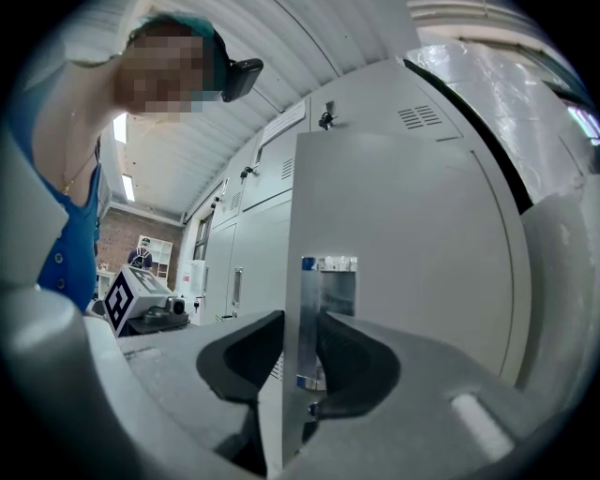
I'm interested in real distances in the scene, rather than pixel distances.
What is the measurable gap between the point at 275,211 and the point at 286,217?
47mm

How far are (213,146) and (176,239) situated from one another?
3455 millimetres

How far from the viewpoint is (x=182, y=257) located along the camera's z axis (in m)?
3.29

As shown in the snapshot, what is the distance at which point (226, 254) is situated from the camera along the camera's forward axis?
451 mm

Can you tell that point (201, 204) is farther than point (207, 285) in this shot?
Yes

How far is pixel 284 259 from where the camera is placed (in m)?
0.28

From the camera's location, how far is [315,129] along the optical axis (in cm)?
32.2

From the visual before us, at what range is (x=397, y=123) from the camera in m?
0.19

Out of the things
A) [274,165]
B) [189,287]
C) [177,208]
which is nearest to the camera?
[274,165]

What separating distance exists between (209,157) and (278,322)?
2740 mm

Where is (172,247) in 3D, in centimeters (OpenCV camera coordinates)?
(-393.8, 21.3, 344.4)

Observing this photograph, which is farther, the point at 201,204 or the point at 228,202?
the point at 201,204

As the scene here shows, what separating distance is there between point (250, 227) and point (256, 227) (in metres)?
0.03

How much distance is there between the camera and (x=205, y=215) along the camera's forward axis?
3.39 metres

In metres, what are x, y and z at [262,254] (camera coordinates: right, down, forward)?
(-0.091, 0.034, 0.324)

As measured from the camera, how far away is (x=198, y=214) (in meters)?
3.30

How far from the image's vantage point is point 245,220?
414 mm
